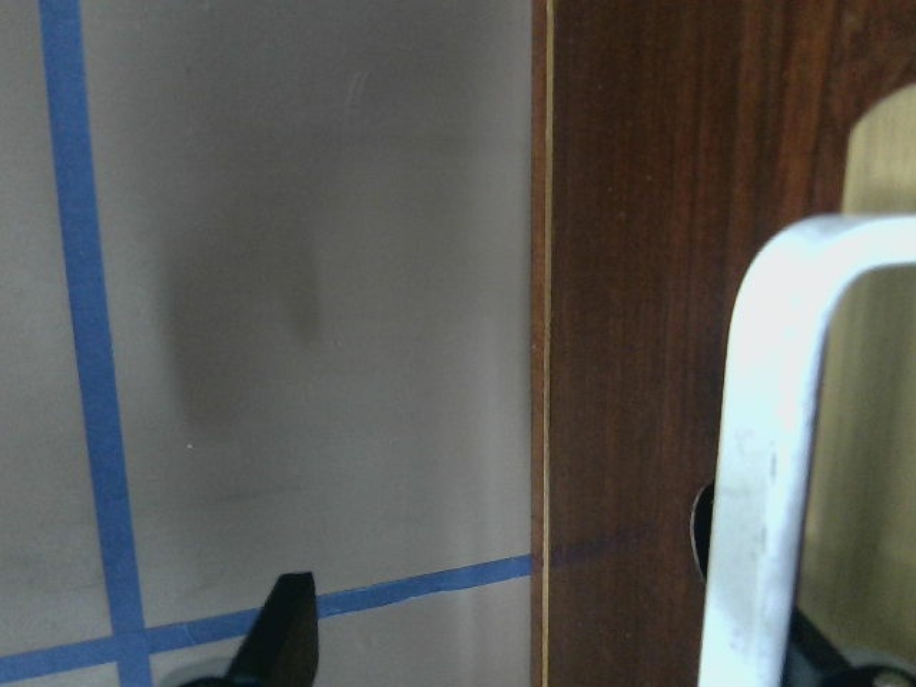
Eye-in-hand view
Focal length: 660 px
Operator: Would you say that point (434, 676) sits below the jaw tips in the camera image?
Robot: yep
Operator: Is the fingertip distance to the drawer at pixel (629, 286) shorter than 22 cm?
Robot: yep
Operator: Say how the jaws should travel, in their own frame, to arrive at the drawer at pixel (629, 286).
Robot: right 3.8 cm, up 7.0 cm, forward 4.9 cm
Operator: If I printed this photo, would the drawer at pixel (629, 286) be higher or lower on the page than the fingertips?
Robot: higher
